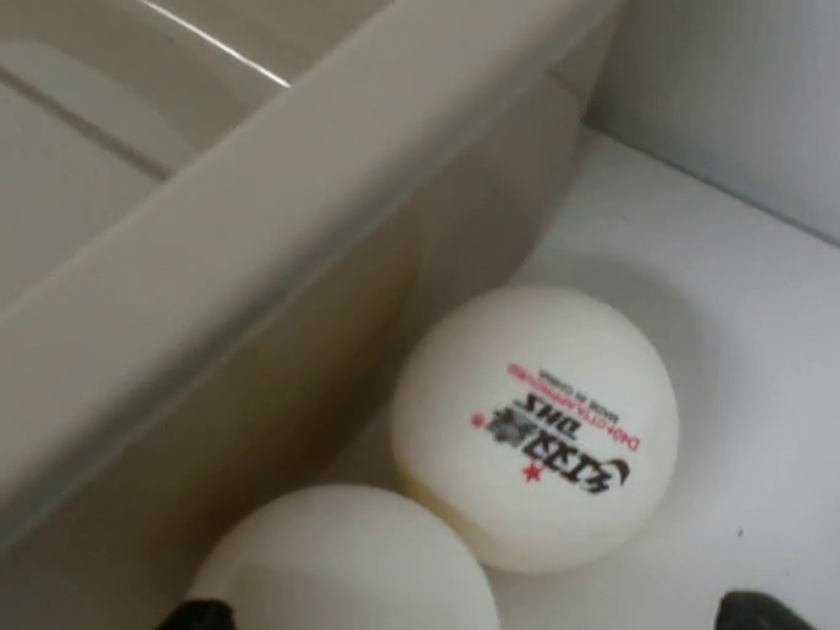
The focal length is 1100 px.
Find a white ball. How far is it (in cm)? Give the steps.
Position in the image: (534, 407)
Edge pixels: (435, 328), (643, 523)
Span in pixels = √((643 − 435)² + (523 − 328)²) = 285 px
Real span ≈ 3.6 cm
Distance from the camera = focal length × real span ÷ span in pixels = 1100 × 3.6 ÷ 285 = 13.9 cm
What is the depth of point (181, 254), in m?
0.079
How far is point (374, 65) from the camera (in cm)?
8.7
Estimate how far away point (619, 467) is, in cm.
13.3
